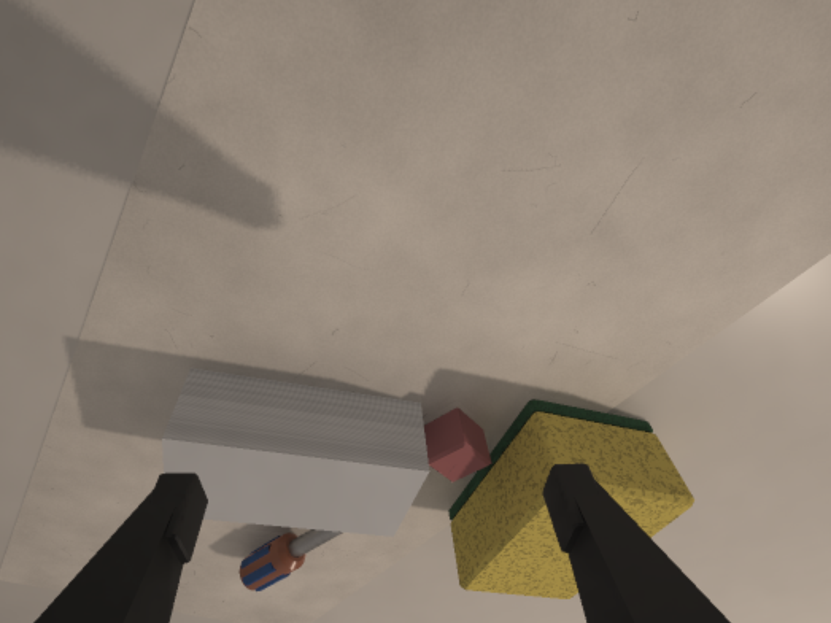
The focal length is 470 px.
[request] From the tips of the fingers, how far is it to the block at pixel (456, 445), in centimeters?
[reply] around 8.0 cm
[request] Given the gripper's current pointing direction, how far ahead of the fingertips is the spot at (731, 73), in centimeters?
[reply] around 6.8 cm
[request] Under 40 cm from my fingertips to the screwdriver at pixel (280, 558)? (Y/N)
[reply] Y
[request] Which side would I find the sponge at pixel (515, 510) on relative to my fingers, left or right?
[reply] right
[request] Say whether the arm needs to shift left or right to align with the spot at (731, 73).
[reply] right
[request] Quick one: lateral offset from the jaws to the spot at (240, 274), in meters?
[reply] 0.044 m to the left
